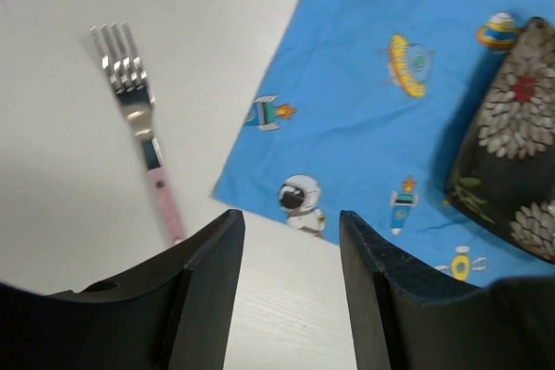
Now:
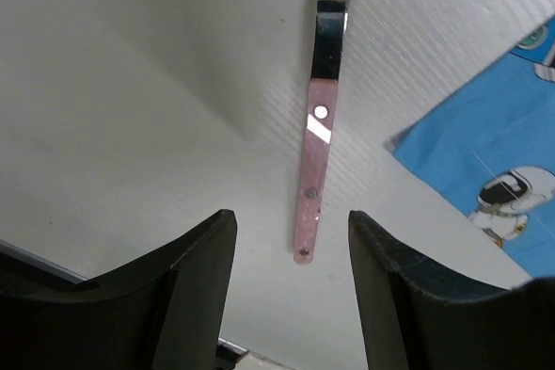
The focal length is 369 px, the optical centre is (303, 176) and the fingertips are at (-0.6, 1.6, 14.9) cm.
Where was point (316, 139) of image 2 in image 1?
[166, 199]
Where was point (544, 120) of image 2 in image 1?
[279, 149]
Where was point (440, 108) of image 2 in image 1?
[227, 164]
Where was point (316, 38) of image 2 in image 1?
[143, 146]
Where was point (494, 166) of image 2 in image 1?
[275, 183]
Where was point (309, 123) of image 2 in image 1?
[156, 194]
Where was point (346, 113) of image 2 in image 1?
[176, 183]
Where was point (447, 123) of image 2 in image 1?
[235, 170]
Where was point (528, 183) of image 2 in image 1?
[299, 186]
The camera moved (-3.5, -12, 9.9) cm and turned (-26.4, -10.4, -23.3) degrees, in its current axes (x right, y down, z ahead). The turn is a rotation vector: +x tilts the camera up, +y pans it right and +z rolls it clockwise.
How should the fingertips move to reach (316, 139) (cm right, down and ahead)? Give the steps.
Match in image 1: (166, 199)
Lens distortion: small
Corrected for the turn = (166, 199) rotated by (26.4, 10.4, 23.3) degrees = (265, -20)
Shift in y = -20 − 139 = -159 px
Pixels from centre = -20 − 176 = -196 px
Depth = (focal length × move down − pixels from centre × move ahead) / shift = (369 × (-12) − (-196) × 9.9) / (-159) = (-4428 − (-1940.4)) / (-159) = -2487.6 / (-159) = 15.6 cm
Right of the camera = (x − centre x) × depth / focal length = (316 − 303) × 15.6 / 369 = 0.5 cm
Down from the camera = (y − centre y) × depth / focal length = (139 − 176) × 15.6 / 369 = -1.6 cm
From the fingertips = (right, down, depth) − fingertips = (0.5, -1.6, 15.6) − (-0.6, 1.6, 14.9) = (1.1, -3.2, 0.7) cm
Between the fingers? no
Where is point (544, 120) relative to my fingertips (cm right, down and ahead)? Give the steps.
Match in image 1: (279, 149)
Lens distortion: small
Corrected for the turn = (279, 149) rotated by (26.4, 10.4, 23.3) degrees = (401, -32)
Shift in y = -32 − 120 = -152 px
Pixels from centre = -32 − 176 = -208 px
Depth = (focal length × move down − pixels from centre × move ahead) / shift = (369 × (-12) − (-208) × 9.9) / (-152) = (-4428 − (-2059.2)) / (-152) = -2368.8 / (-152) = 15.6 cm
Right of the camera = (x − centre x) × depth / focal length = (544 − 303) × 15.6 / 369 = 10.2 cm
Down from the camera = (y − centre y) × depth / focal length = (120 − 176) × 15.6 / 369 = -2.4 cm
From the fingertips = (right, down, depth) − fingertips = (10.2, -2.4, 15.6) − (-0.6, 1.6, 14.9) = (10.8, -4.0, 0.7) cm
Between the fingers? no
